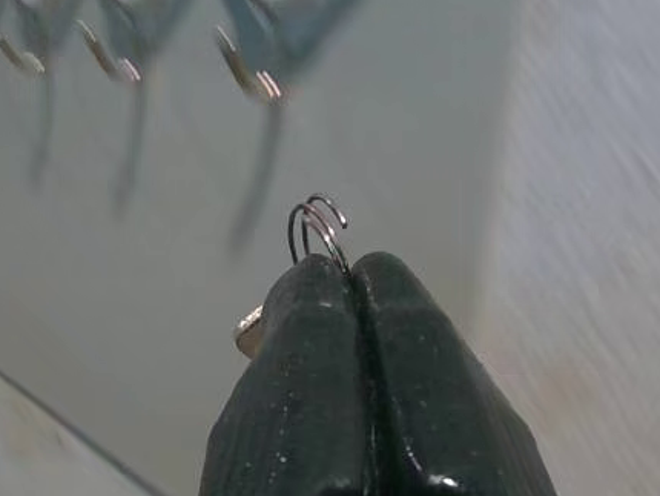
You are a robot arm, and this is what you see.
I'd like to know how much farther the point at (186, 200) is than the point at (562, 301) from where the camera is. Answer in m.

0.059

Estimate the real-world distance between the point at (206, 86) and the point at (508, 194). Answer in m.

0.091

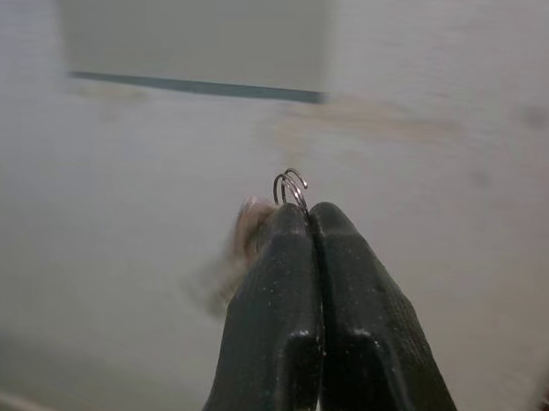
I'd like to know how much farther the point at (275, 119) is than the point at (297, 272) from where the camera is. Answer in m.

0.303

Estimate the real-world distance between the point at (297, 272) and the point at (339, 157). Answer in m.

0.313

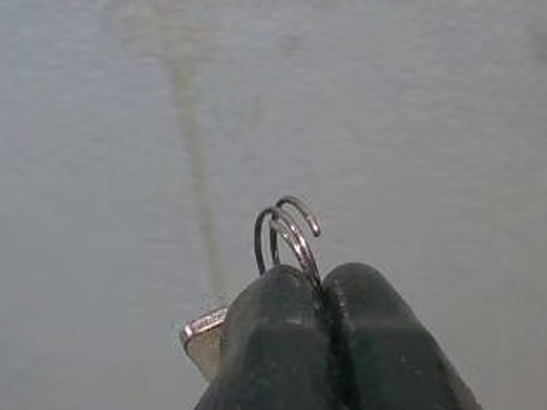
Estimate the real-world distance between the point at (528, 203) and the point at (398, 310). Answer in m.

0.307

